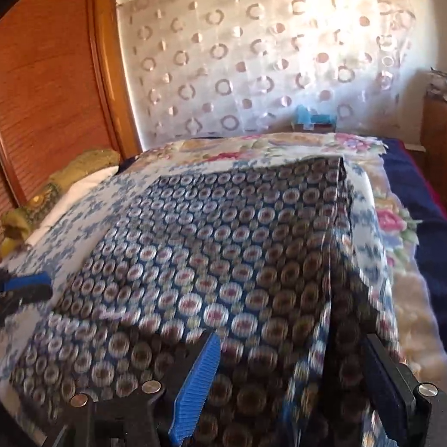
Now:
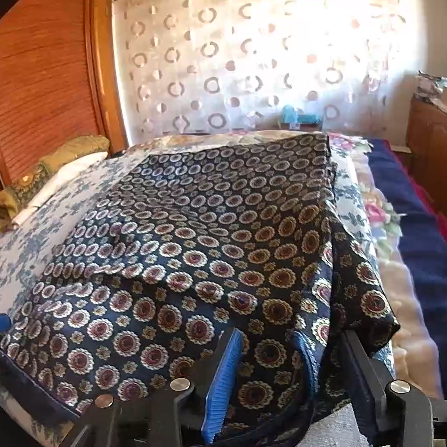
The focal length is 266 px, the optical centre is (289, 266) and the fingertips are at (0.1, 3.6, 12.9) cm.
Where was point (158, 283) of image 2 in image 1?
[153, 334]
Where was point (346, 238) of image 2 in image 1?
[362, 289]
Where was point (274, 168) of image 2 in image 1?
[283, 199]
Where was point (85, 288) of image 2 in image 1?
[90, 329]
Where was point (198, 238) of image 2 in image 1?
[197, 281]
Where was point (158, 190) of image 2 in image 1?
[166, 214]
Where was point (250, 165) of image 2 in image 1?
[259, 193]
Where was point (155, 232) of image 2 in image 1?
[159, 280]
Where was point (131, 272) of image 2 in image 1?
[130, 319]
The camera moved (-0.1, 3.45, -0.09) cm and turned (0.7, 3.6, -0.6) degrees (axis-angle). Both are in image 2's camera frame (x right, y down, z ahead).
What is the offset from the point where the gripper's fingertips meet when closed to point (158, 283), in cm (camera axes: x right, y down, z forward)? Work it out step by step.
In image 1: (153, 334)
Lens distortion: too large to triangulate
Estimated depth: about 15.7 cm
Right of the camera: about -8.5 cm
Down from the camera: about 1.1 cm
Offset = (right, down, depth) - fingertips = (-8.5, 1.1, 15.7) - (0.1, 3.6, 12.9) = (-8.6, -2.5, 2.8) cm
Would the fingertips close on that exact spot? no
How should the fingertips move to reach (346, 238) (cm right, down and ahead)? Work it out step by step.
In image 1: (362, 289)
Lens distortion: small
Corrected for the turn = (362, 289) rotated by (-0.7, -3.6, 0.6) degrees = (344, 293)
Disparity in y = 293 - 238 = 55 px
Pixels from centre = 293 - 266 = 27 px
Depth = (focal length * move down - pixels from centre * move ahead) / disparity = (266 * 3.45 - 27 * (-0.09)) / 55 = (917.7 - (-2.43)) / 55 = 920.13 / 55 = 16.7 cm
Right of the camera = (x - centre x) * depth / focal length = (346 - 289) * 16.7 / 266 = 3.6 cm
Down from the camera = (y - centre y) * depth / focal length = (238 - 266) * 16.7 / 266 = -1.8 cm
Offset = (right, down, depth) - fingertips = (3.6, -1.8, 16.7) - (0.1, 3.6, 12.9) = (3.5, -5.4, 3.8) cm
Would the fingertips close on that exact spot? no
